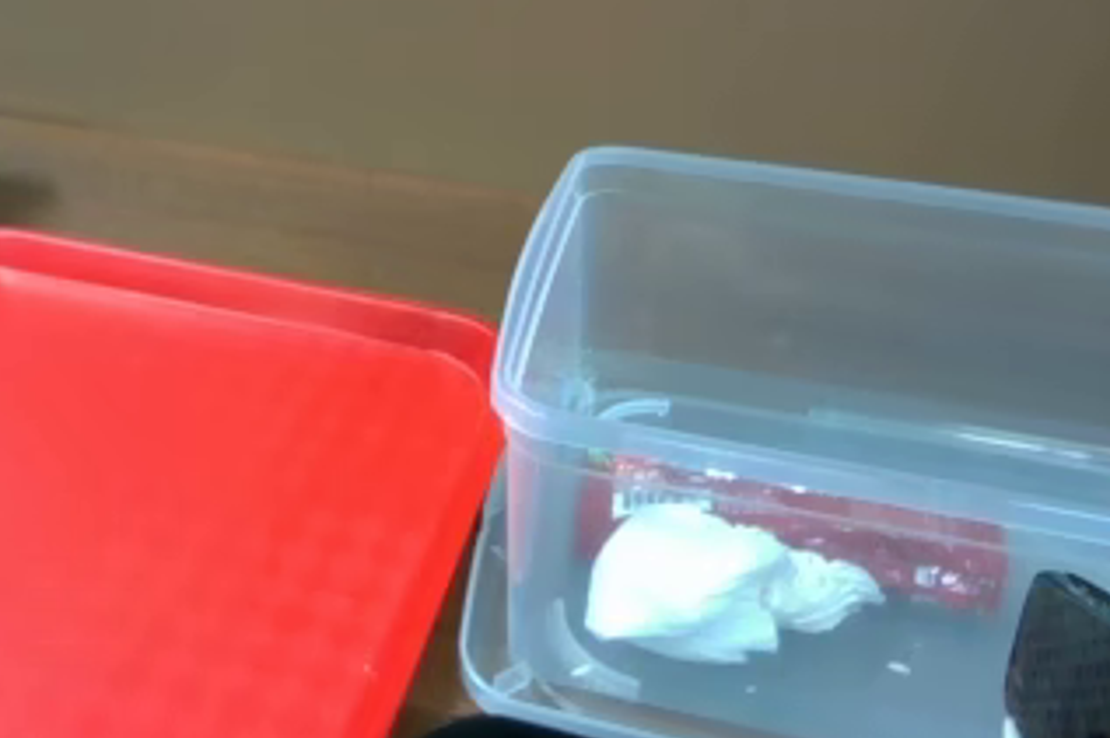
Which side edge, left or right, could the red tray at pixel (152, 452) reach with the shorter sideways trip?
(A) left
(B) right
A
With x growing to the right, is centre_x minus the red tray at pixel (152, 452)'s x greater than zero?
(A) yes
(B) no
A
